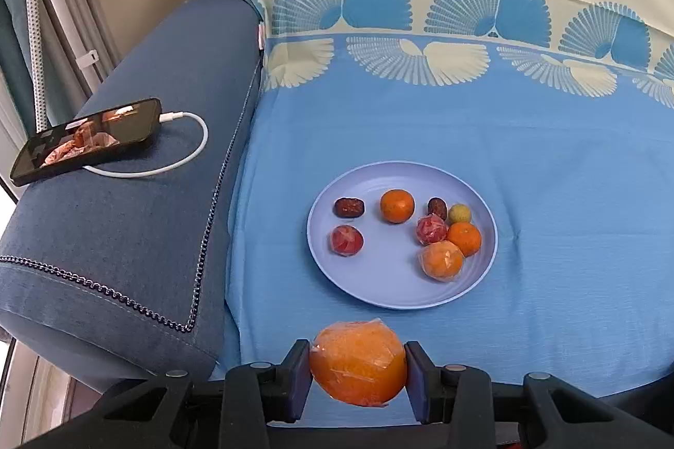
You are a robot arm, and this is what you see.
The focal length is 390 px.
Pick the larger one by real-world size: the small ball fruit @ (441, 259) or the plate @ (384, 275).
The plate.

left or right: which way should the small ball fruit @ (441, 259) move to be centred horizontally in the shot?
Left.

